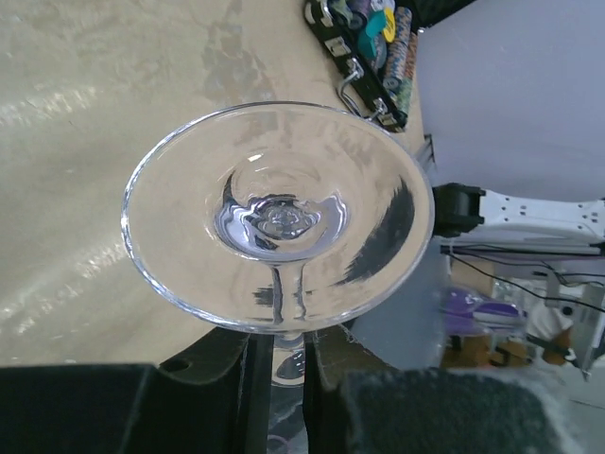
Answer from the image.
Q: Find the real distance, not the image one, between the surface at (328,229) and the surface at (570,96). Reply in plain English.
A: The direct distance between the surface at (328,229) and the surface at (570,96) works out to 82.8 centimeters.
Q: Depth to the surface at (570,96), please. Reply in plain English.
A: Judging by eye, the surface at (570,96) is 71.7 centimeters from the camera.
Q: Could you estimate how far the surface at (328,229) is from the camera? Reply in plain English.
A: From the lens, the surface at (328,229) is about 11.8 centimeters away.
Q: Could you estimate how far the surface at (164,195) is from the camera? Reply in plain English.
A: Seen from the camera, the surface at (164,195) lies at a depth of 11.4 centimeters.
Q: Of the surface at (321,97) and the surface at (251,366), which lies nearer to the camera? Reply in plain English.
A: Looking at the surface at (321,97) and the surface at (251,366), what sits nearer the lens is the surface at (251,366).
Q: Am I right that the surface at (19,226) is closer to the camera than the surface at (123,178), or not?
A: Yes
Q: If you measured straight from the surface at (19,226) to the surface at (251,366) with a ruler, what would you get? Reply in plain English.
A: The actual distance between the surface at (19,226) and the surface at (251,366) is close to 21.0 centimeters.
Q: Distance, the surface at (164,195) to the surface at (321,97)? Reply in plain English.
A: Taking depth into account, the surface at (164,195) and the surface at (321,97) are 41.0 centimeters apart.
